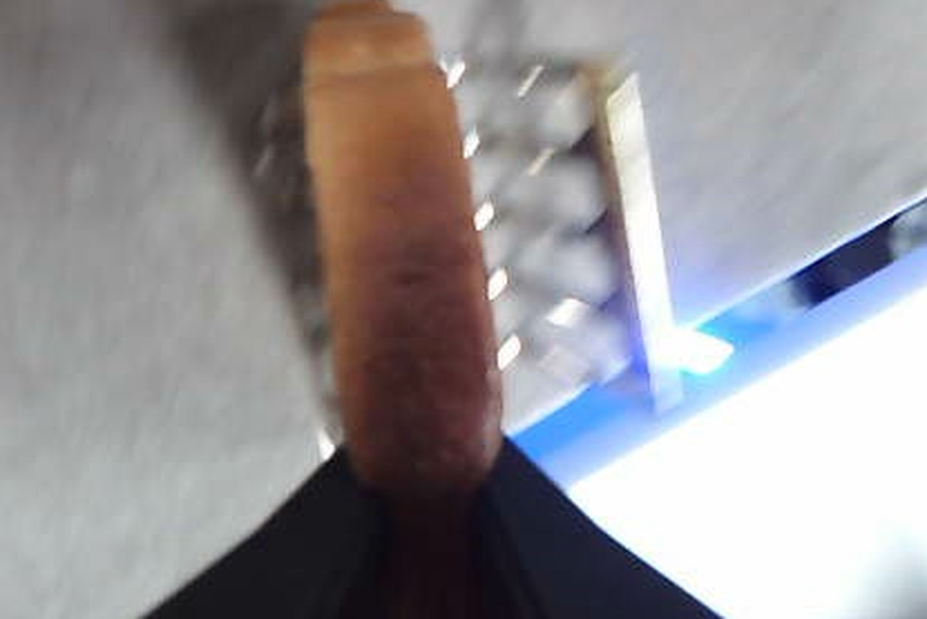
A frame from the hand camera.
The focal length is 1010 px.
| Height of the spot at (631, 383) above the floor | 4.7 centimeters |
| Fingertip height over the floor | 12.9 centimeters |
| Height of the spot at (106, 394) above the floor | 0.0 centimeters |
